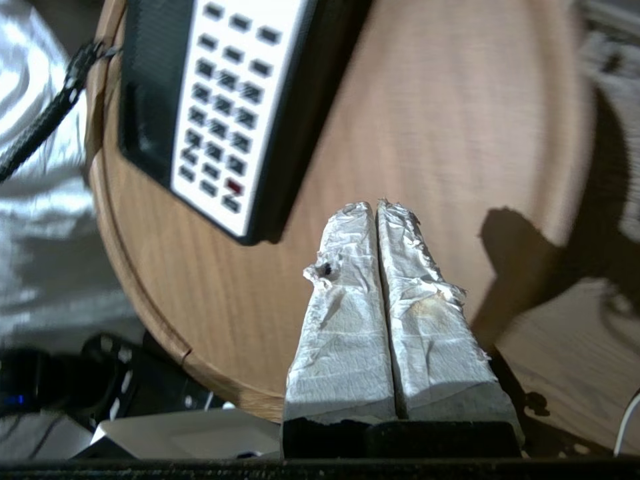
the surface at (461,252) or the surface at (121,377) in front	surface at (461,252)
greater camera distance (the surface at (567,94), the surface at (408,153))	surface at (408,153)
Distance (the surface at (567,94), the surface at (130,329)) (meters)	0.821
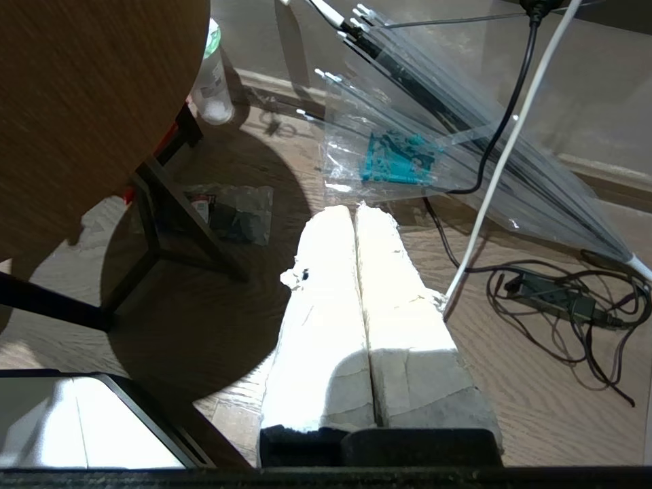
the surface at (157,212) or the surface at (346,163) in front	surface at (346,163)
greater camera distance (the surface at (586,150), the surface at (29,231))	surface at (586,150)
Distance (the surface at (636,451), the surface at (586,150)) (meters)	0.436
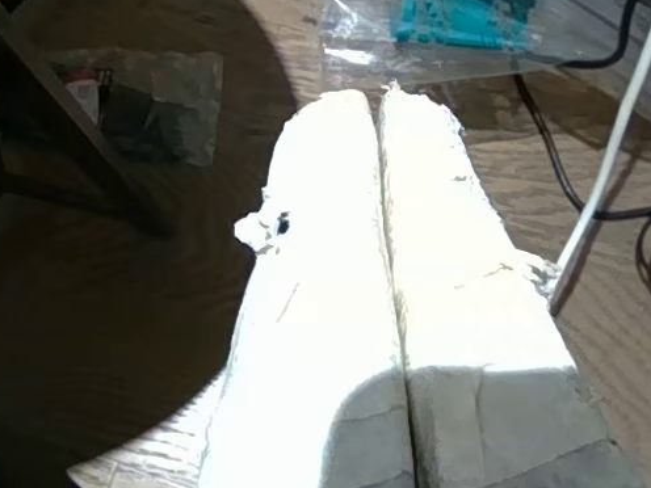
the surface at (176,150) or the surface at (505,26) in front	surface at (505,26)
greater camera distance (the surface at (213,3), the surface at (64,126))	surface at (213,3)
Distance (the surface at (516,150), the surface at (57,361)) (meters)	0.414
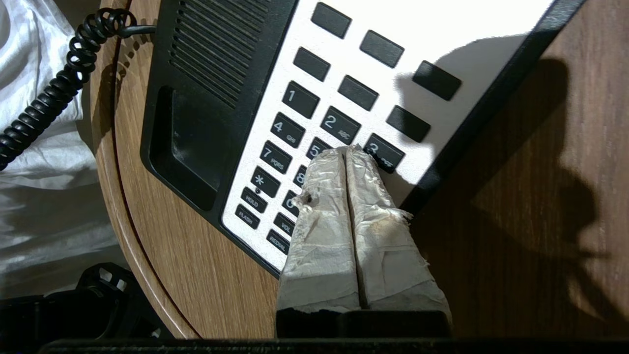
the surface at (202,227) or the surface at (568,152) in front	surface at (568,152)
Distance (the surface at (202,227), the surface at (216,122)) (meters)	0.106
